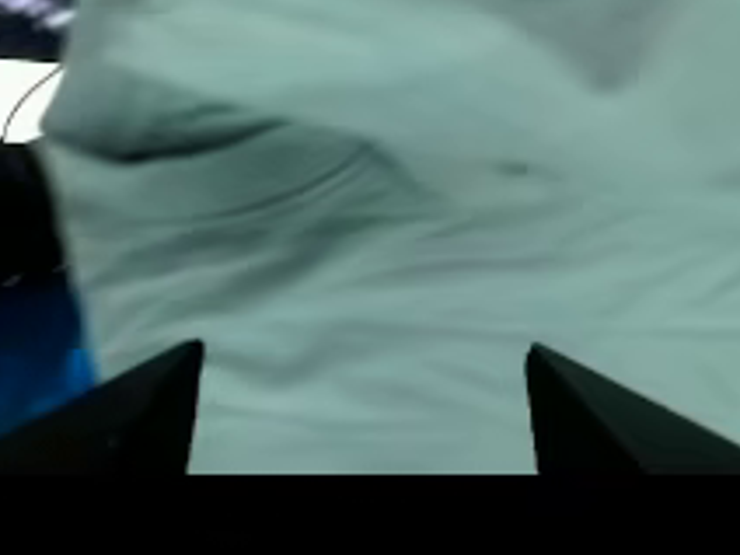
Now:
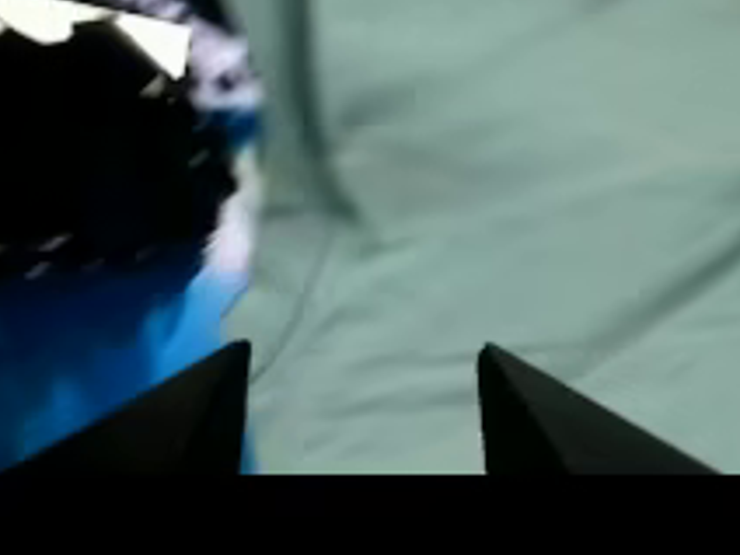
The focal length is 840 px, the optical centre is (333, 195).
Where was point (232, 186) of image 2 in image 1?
moved
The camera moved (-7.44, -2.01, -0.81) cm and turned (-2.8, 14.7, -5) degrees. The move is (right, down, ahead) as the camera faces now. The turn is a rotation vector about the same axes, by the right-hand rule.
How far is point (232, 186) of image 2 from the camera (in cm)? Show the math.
Same point in image 1: it moved, so can't triangulate
Depth ≈ 26.7 cm
